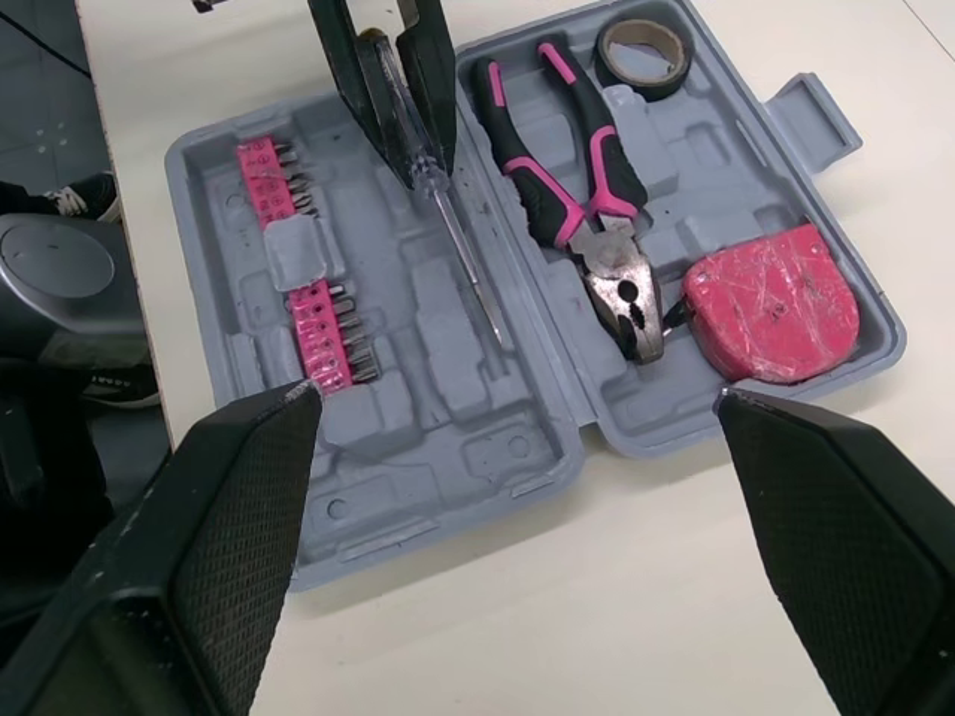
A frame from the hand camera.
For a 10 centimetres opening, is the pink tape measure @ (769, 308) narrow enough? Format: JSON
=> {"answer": true}
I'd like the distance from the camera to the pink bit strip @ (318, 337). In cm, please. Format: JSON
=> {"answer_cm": 21.8}
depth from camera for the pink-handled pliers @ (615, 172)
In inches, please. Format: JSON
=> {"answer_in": 9.1}
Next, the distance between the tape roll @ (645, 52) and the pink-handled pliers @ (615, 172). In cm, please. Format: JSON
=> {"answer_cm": 7.6}
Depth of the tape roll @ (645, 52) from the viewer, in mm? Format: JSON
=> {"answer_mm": 262}
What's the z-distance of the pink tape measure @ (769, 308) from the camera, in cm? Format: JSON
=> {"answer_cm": 21.0}
